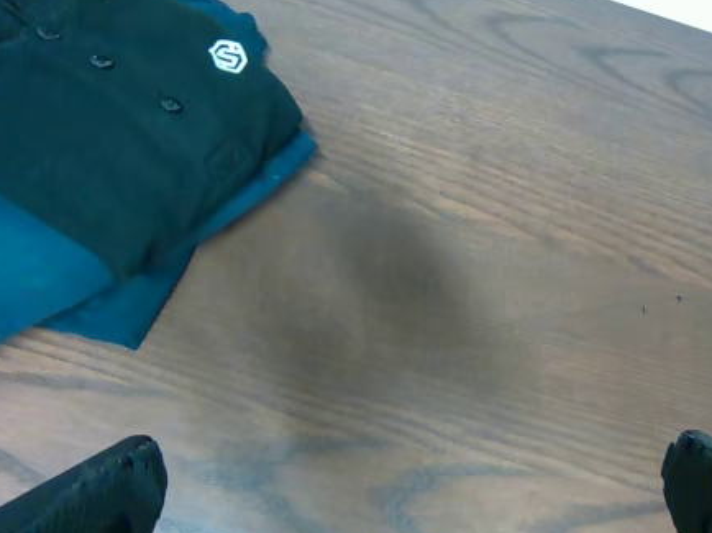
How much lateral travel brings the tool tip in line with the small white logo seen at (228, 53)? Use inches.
left by 4.6
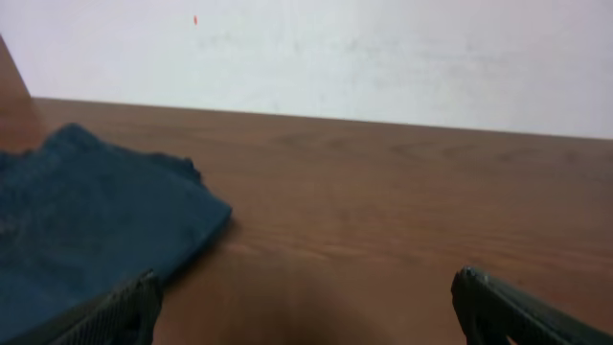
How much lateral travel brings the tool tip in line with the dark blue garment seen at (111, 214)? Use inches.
left by 7.3
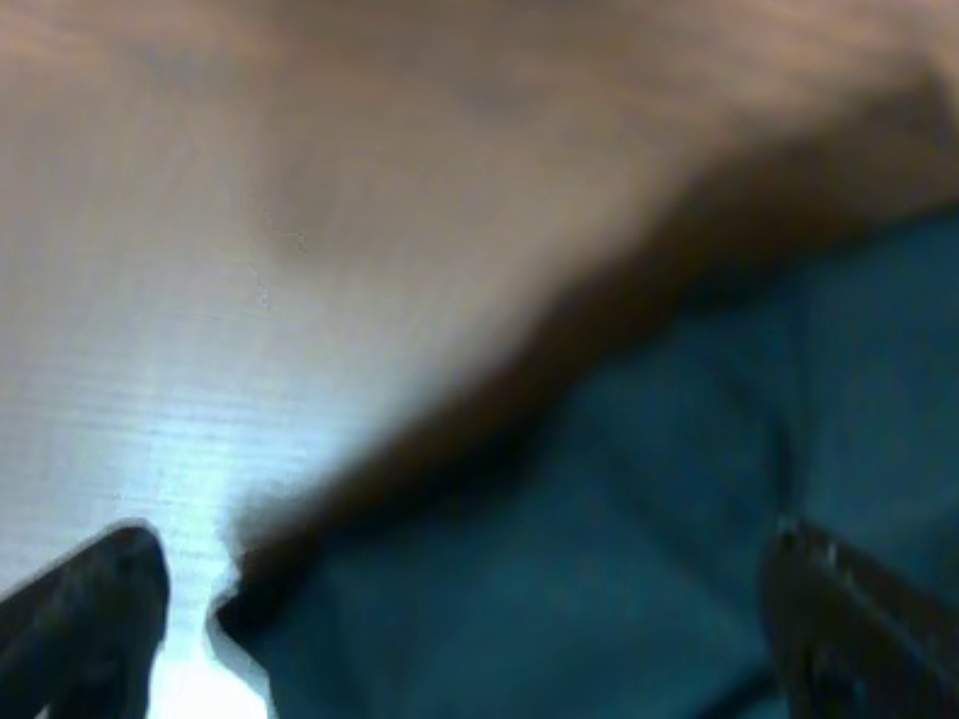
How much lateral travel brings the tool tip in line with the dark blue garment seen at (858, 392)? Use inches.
right by 3.6
